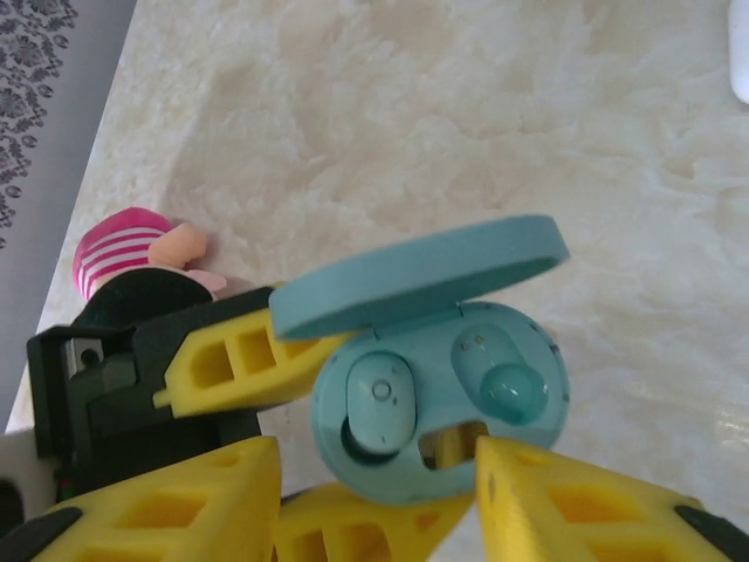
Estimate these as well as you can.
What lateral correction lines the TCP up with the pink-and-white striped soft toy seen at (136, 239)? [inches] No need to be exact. 7 inches to the left
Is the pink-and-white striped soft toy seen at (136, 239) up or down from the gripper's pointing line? down
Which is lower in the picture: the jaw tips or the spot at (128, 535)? the spot at (128, 535)
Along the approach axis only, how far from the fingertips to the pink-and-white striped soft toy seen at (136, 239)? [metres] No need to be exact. 0.25 metres
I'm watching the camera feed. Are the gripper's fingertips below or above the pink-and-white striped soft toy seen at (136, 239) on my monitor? below
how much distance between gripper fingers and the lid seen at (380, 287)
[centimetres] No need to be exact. 4 centimetres
